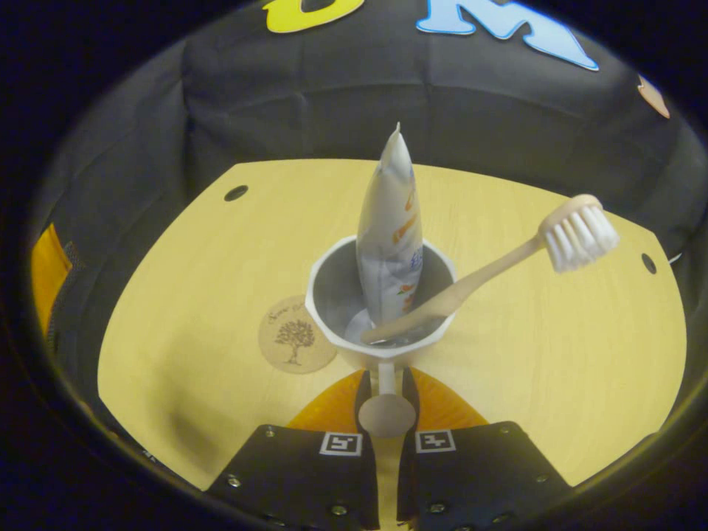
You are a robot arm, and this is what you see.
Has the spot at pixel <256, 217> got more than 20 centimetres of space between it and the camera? yes
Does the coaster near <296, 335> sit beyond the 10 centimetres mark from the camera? yes
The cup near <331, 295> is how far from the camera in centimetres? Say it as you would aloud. fifteen centimetres
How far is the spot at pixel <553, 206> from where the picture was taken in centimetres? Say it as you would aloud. twenty-eight centimetres
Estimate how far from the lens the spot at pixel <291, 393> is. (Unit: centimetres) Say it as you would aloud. nineteen centimetres
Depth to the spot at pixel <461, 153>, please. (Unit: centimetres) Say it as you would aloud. thirty-eight centimetres
